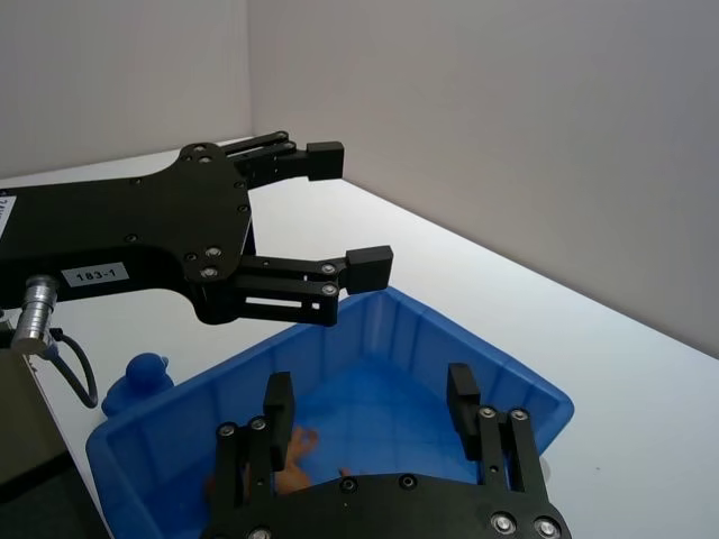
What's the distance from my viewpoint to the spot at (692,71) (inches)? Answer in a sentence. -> Measured from the camera, the spot at (692,71) is 15.5 in away.
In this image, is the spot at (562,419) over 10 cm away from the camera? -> Yep.
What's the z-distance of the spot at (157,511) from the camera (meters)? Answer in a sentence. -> The spot at (157,511) appears at a camera distance of 0.272 m.
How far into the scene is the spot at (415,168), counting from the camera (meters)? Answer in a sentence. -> The z-distance from the camera to the spot at (415,168) is 0.651 m.
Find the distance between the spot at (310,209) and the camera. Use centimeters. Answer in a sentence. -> The estimated depth of the spot at (310,209) from the camera is 65.2 cm.
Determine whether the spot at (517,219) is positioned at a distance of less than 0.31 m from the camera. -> Nope.
